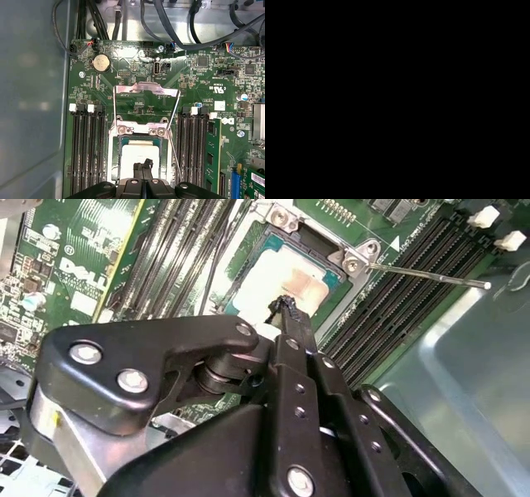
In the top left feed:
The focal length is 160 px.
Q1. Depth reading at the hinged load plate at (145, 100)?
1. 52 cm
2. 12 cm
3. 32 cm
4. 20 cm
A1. 4

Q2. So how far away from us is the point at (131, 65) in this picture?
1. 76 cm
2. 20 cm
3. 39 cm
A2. 2

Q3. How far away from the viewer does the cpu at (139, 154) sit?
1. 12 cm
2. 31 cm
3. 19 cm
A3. 3

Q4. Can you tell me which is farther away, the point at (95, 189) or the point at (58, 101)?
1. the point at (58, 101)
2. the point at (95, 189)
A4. 1

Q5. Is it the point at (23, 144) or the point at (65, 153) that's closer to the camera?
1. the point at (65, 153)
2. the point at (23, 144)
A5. 2

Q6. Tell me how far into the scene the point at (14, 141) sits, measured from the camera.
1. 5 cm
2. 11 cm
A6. 2

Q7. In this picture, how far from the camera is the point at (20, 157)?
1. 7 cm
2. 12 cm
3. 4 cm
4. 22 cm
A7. 2

